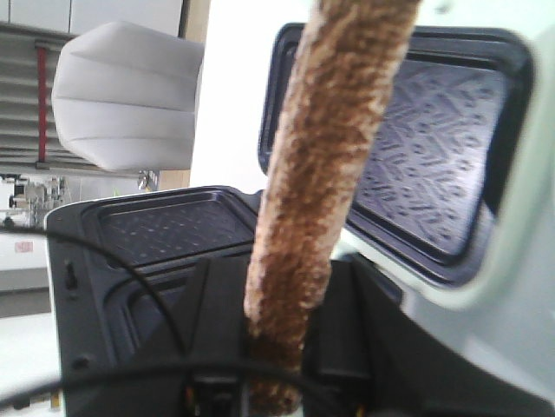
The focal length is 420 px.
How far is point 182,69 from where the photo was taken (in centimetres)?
150.5

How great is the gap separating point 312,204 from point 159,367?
0.125 feet

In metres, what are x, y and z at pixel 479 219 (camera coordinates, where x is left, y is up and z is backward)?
(-0.100, -0.015, -0.213)

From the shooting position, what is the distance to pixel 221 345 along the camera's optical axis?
8.0cm

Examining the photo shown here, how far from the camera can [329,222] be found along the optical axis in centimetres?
8.0

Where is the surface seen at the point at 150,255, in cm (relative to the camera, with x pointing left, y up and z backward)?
(8.6, -4.5, -28.8)

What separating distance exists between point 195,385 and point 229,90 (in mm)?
569

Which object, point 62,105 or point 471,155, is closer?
point 471,155

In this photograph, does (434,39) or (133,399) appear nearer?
(133,399)

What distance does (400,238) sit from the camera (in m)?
0.259

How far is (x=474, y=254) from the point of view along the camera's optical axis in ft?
0.703

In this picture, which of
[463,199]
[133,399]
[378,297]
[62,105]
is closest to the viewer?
[133,399]

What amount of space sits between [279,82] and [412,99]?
162mm

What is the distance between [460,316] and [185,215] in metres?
0.222

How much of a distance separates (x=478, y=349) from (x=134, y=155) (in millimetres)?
1317

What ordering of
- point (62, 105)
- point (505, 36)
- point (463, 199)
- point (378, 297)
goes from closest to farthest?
point (378, 297) < point (505, 36) < point (463, 199) < point (62, 105)

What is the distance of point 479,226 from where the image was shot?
213mm

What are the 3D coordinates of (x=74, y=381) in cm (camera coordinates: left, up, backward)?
(3.2, -3.0, -6.7)

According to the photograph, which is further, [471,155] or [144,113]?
[144,113]

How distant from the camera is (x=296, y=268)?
84 mm

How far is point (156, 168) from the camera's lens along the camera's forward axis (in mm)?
1463

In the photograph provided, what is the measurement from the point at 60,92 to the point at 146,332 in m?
1.460

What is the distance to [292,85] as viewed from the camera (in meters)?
0.073
